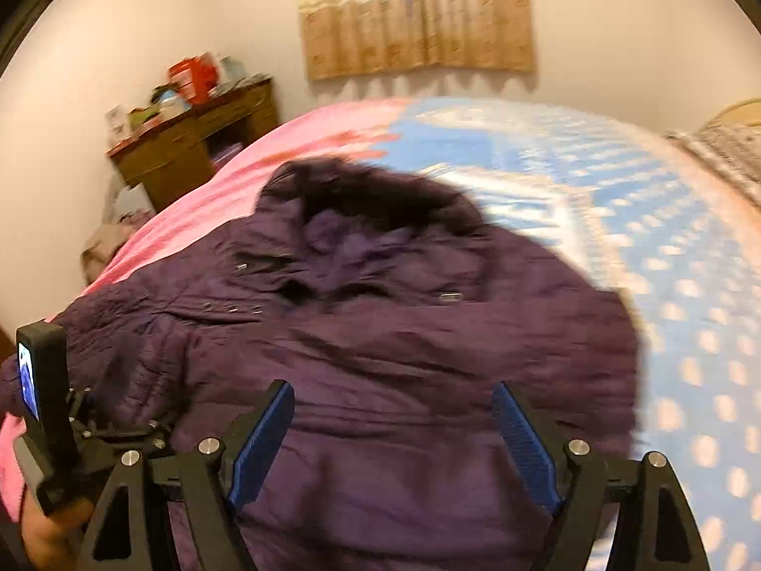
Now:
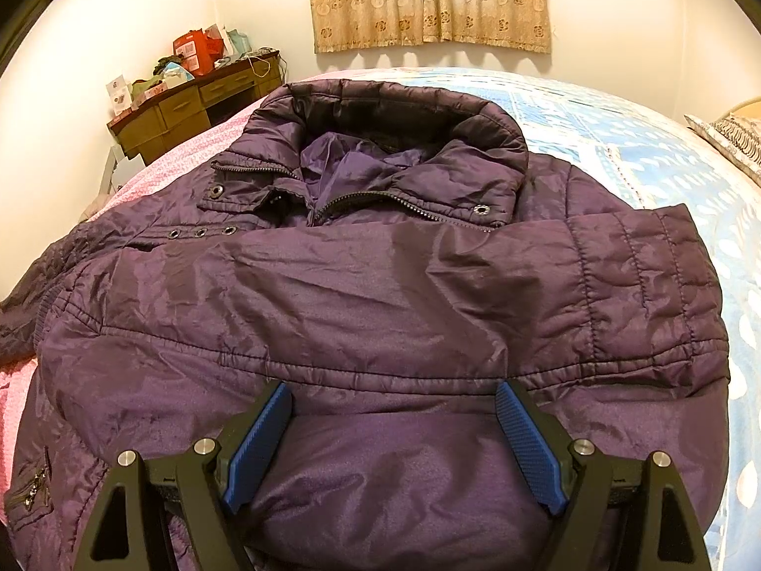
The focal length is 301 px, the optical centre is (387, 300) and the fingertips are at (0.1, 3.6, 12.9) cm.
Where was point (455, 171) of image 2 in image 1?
[433, 262]
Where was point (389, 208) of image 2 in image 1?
[382, 294]
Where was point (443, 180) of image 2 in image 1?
[423, 272]
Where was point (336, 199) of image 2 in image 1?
[339, 287]
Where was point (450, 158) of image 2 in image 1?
[429, 249]
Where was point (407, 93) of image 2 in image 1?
[393, 181]
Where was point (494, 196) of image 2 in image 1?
[464, 286]
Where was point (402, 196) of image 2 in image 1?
[392, 285]
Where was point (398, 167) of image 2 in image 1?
[388, 248]
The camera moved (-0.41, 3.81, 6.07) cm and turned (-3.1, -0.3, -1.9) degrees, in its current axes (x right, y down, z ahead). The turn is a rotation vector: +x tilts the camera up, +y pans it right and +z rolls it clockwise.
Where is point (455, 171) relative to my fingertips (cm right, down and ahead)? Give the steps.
Match in image 1: (433, 262)
Lens distortion: too large to triangulate
Depth by eye ~ 17.3 cm
Right of the camera ~ 4.3 cm
Down from the camera ~ -8.1 cm
Offset = (right, down, depth) - fingertips = (4.3, -8.1, 17.3) - (0.1, 3.6, 12.9) = (4.2, -11.7, 4.4) cm
Between the fingers? no
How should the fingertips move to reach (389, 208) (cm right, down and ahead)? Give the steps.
Match in image 1: (382, 294)
Lens distortion: small
Without the rotation = (382, 294) rotated by (3.1, 0.3, 1.9) degrees = (384, 278)
Parallax in y = 278 - 208 = 70 px
Pixels from centre = 278 - 300 = -22 px
Depth = (focal length * move down - pixels from centre * move ahead) / parallax = (301 * 3.81 - (-22) * 6.07) / 70 = (1146.81 - (-133.54)) / 70 = 1280.35 / 70 = 18.3 cm
Right of the camera = (x - centre x) * depth / focal length = (389 - 387) * 18.3 / 301 = 0.1 cm
Down from the camera = (y - centre y) * depth / focal length = (208 - 300) * 18.3 / 301 = -5.6 cm
Offset = (right, down, depth) - fingertips = (0.1, -5.6, 18.3) - (0.1, 3.6, 12.9) = (0.0, -9.2, 5.4) cm
Between the fingers? no
